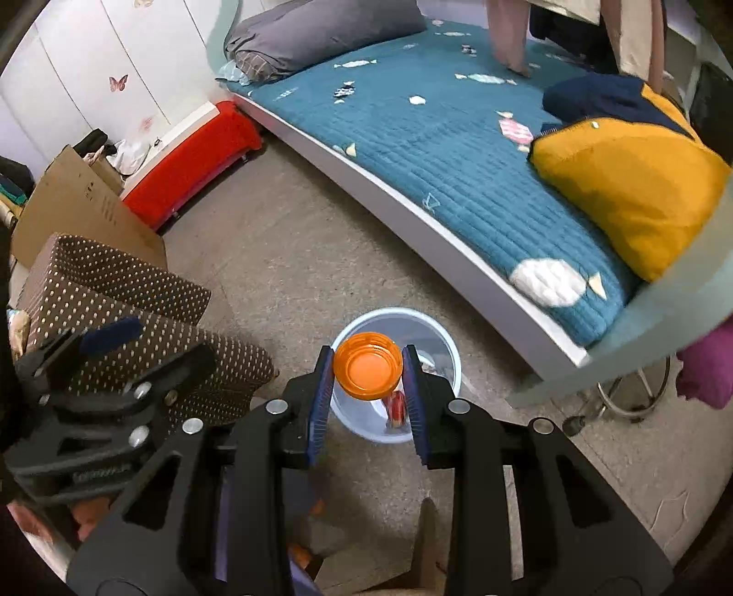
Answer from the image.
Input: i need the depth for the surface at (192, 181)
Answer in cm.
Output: 120.9 cm.
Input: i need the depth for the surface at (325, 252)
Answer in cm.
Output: 96.2 cm.
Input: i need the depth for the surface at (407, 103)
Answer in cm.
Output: 58.2 cm.
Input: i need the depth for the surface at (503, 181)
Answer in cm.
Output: 39.9 cm.
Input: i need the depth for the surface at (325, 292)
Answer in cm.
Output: 89.0 cm.
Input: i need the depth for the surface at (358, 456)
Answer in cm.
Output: 64.2 cm.
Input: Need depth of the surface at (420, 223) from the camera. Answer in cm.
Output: 46.0 cm.
